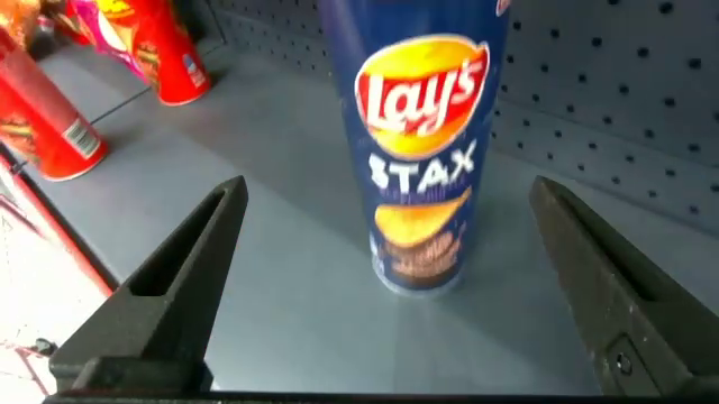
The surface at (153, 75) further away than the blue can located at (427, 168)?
Yes
